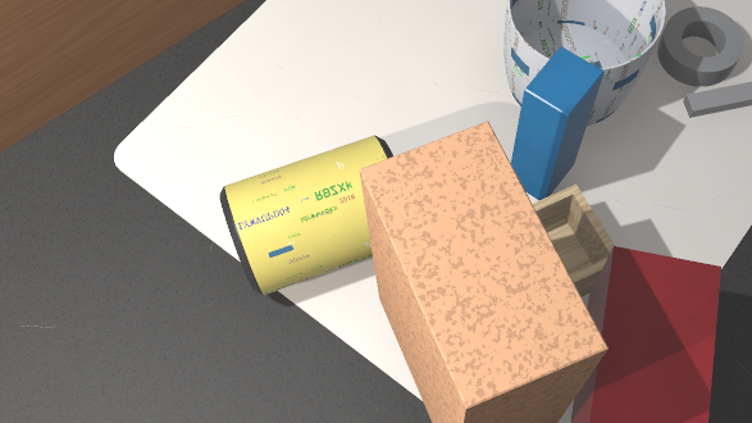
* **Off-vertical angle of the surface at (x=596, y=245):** 1°
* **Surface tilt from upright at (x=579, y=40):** 90°
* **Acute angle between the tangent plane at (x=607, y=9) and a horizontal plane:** 84°
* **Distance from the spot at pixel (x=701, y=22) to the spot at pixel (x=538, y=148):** 19.3 centimeters
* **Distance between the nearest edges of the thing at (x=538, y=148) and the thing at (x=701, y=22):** 10.7 centimeters
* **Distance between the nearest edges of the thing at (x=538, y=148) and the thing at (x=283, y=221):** 7.9 centimeters
